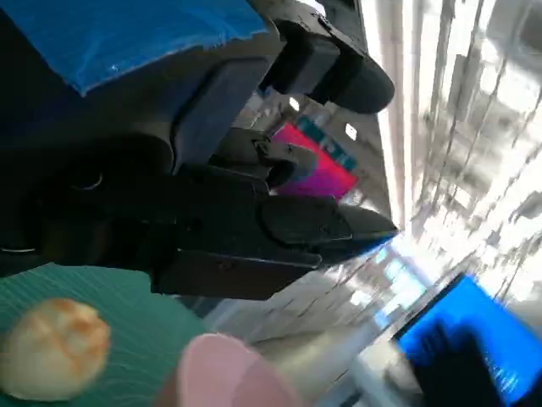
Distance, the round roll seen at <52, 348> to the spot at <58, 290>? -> About 11.4 centimetres
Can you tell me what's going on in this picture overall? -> A black robotic gripper with blue material on its upper part reaches across the view, above a green surface holding a round, pale bread-like item and something pink. The background is a tilted, brightly lit indoor space, with another dark gripper-like shape in front of a bright blue patch at the lower right.
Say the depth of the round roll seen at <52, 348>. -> About 23.5 centimetres
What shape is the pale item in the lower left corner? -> It is rounded, like a small ball or bun.
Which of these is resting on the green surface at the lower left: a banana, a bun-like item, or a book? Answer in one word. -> Bun-like
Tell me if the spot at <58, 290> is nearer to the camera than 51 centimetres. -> Yes
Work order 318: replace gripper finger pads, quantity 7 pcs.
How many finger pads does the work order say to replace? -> The work order calls for 7 pcs.
